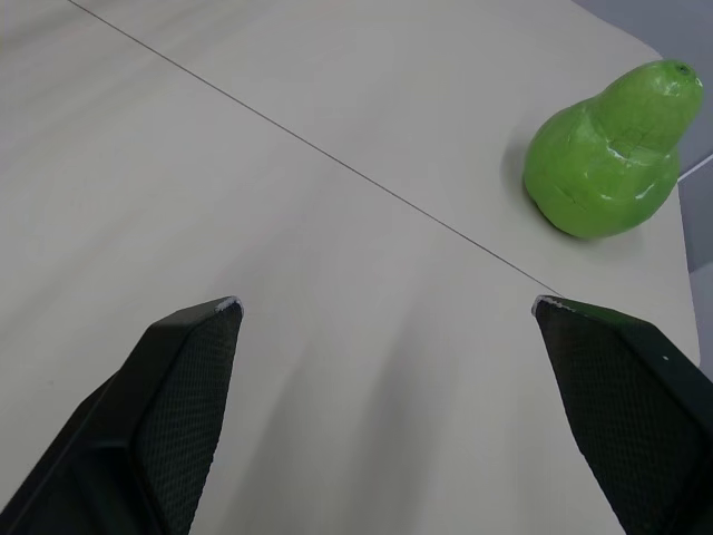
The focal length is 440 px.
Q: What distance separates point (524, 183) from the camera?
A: ~10.7 inches
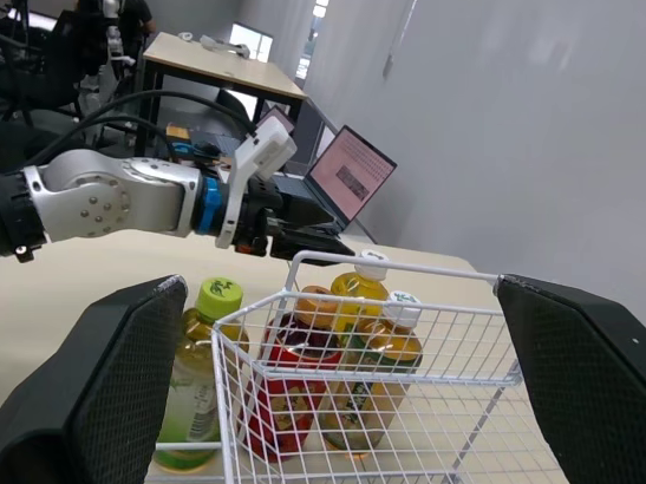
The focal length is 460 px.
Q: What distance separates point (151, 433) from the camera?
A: ~3.1 inches
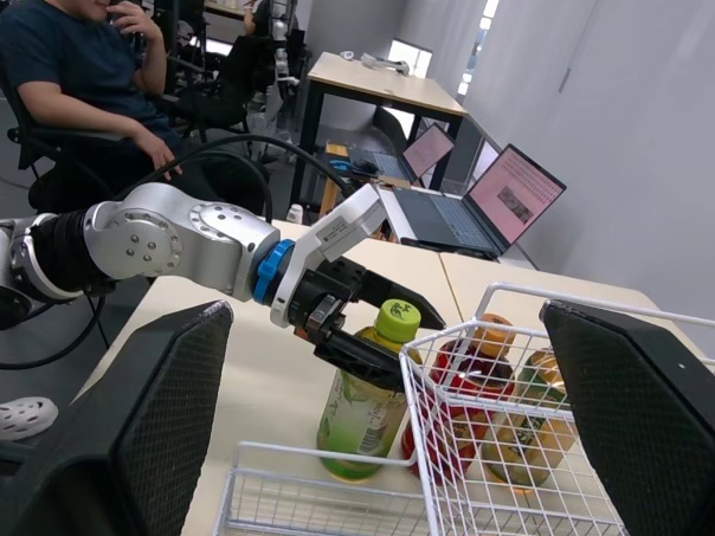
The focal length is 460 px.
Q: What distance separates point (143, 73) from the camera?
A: ~52.9 inches
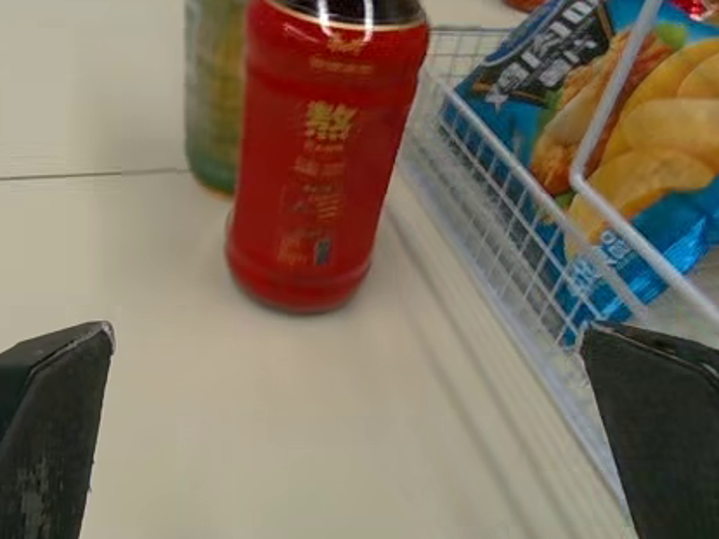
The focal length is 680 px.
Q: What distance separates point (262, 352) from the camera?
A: ~10.4 inches
